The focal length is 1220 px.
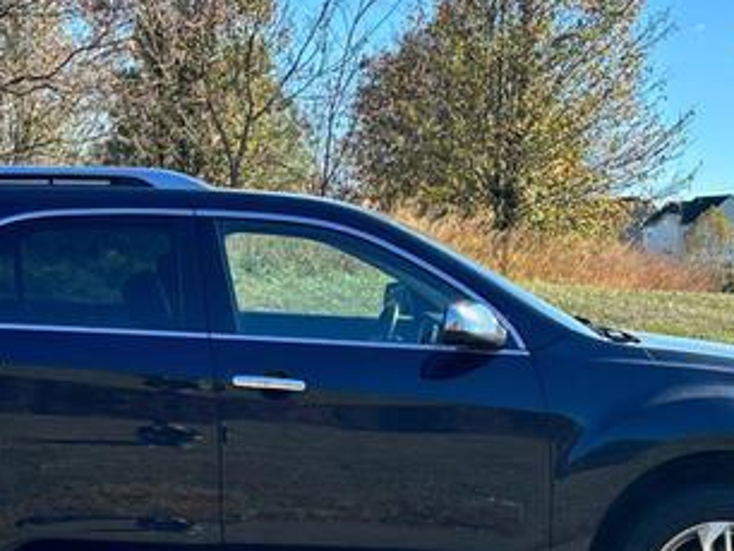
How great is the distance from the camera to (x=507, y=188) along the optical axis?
28.8 metres

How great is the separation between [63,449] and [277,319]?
3.16ft

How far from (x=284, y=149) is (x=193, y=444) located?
1440 centimetres

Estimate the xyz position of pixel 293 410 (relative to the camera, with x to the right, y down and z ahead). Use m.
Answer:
(-0.26, 0.49, 4.38)

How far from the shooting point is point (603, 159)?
95.8 feet

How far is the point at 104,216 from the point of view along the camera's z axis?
15.0 feet

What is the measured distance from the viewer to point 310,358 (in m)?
4.44

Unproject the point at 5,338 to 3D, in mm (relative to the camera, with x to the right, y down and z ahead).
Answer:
(-1310, 231, 4351)

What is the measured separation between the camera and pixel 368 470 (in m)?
4.41

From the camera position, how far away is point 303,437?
4.38 m

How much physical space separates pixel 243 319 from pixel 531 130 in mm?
24459

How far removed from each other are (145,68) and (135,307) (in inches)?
388

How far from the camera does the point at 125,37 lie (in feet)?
41.4

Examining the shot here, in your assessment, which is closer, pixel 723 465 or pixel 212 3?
pixel 723 465

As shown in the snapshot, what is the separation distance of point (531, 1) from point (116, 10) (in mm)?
17616

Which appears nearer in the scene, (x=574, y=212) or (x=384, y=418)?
(x=384, y=418)

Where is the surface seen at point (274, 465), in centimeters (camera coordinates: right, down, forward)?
(-33, 68, 437)

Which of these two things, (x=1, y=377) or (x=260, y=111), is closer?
(x=1, y=377)

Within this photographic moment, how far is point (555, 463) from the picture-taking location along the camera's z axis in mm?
4506

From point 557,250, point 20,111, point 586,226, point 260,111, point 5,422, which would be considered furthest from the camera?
point 586,226

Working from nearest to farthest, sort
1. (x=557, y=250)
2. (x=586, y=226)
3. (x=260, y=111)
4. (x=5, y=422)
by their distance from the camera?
(x=5, y=422) < (x=260, y=111) < (x=557, y=250) < (x=586, y=226)

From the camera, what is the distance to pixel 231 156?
17734mm

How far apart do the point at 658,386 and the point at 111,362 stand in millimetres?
2006
